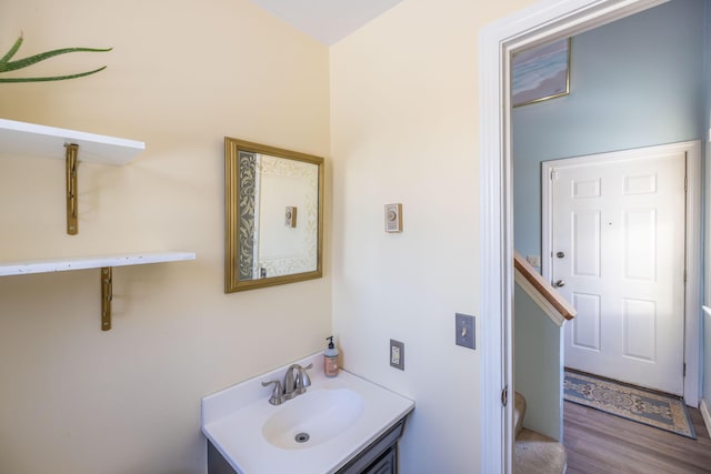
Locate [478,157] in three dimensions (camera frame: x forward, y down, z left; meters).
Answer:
(1.06, -0.28, -0.43)

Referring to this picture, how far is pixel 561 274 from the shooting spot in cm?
312

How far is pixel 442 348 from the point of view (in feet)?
3.89

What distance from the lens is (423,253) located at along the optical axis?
4.04 ft

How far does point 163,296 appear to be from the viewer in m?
1.06

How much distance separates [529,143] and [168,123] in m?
3.43

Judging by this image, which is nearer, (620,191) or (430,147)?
(430,147)

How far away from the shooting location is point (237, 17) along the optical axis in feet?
4.06

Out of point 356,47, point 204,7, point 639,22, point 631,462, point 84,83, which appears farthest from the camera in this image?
point 639,22

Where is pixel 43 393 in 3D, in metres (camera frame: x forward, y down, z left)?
(0.85, 0.44, 0.87)

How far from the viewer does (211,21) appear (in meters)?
1.17

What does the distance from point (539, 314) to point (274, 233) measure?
161 centimetres

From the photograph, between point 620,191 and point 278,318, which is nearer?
point 278,318

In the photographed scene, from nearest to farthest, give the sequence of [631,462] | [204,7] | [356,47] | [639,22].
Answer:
[204,7]
[356,47]
[631,462]
[639,22]

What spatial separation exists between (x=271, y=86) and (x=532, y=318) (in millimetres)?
1934

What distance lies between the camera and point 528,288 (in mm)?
1843

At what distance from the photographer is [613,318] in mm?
2850

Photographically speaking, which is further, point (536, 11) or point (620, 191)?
point (620, 191)

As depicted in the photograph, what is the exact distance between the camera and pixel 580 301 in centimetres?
302

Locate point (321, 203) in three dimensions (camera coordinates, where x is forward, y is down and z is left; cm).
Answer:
(152, -17, 17)

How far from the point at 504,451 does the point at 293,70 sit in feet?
5.80

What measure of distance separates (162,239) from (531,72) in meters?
3.71

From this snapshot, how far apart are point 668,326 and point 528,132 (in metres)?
2.18
